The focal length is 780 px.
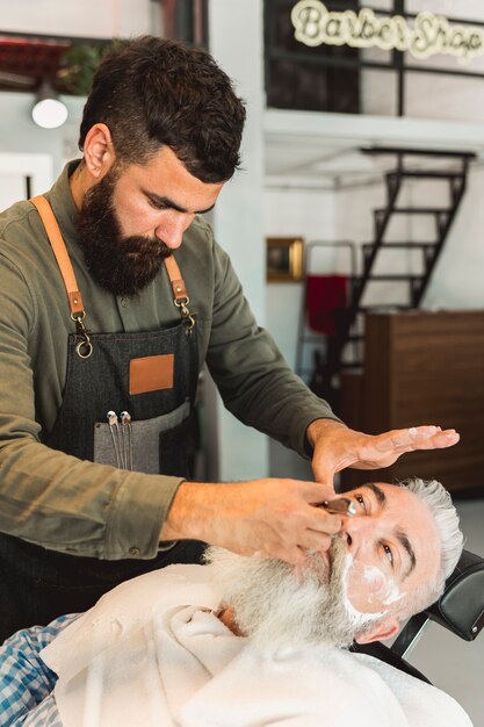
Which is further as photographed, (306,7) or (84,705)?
(306,7)

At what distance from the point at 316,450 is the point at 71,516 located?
66 cm

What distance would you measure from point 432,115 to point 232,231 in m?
3.31

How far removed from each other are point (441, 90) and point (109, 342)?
6076 millimetres

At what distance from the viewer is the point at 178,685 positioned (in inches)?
60.7

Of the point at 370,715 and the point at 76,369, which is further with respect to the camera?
the point at 76,369

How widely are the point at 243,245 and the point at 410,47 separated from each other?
6.72ft

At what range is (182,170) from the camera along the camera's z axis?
153cm

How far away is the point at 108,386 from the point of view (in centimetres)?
182

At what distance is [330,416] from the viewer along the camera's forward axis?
1853mm

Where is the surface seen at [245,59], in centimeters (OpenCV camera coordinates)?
(2, -186, 477)

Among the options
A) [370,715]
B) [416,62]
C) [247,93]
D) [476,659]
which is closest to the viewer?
[370,715]

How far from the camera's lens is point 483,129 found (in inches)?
231

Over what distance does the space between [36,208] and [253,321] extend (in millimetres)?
667

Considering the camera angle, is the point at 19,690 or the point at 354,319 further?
the point at 354,319

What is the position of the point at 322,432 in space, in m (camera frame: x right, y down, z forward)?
(0.18, 0.16, 1.76)

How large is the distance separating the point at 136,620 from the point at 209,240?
3.07 ft

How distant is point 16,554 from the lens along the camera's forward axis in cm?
184

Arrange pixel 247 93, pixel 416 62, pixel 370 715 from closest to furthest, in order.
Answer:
pixel 370 715, pixel 247 93, pixel 416 62

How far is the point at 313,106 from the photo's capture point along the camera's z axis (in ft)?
27.5

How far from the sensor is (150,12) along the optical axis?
667 cm

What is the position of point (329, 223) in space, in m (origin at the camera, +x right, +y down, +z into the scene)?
(1.07, -1.71, 9.55)

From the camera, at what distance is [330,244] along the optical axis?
9445 mm
